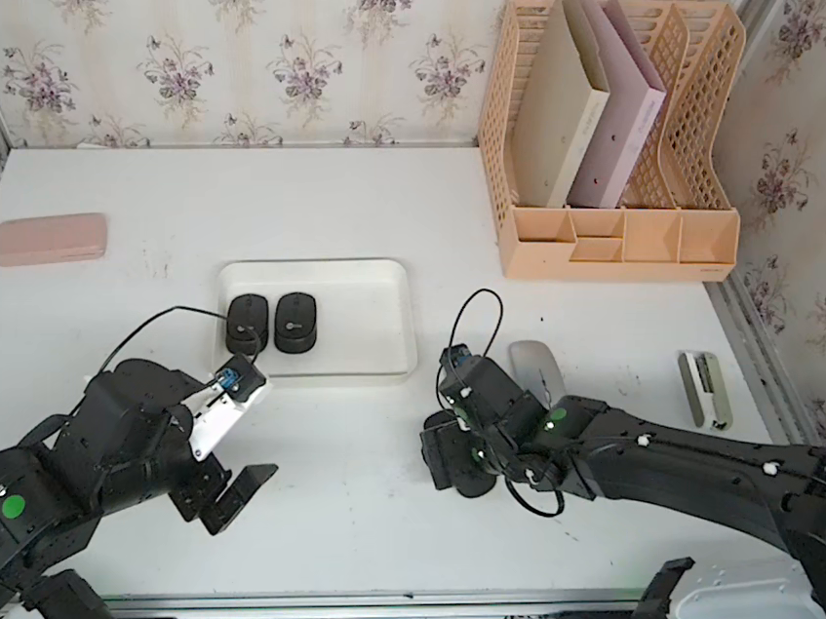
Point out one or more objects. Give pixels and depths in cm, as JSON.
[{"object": "black rounded wireless mouse", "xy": [295, 321], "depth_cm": 97.0}, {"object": "small black mouse with logo", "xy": [249, 322], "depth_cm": 97.9}, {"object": "beige folder", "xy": [561, 88], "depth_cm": 102.5}, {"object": "pink rectangular case", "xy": [84, 237], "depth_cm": 109.0}, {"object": "pink folder", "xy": [637, 93], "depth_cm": 89.4}, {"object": "peach desk file organizer", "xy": [676, 218], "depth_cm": 102.4}]
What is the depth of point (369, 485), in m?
0.864
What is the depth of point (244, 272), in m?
1.036
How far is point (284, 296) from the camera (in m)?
1.020
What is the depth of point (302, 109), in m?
1.219
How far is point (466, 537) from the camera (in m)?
0.839
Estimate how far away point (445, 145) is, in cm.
125.9
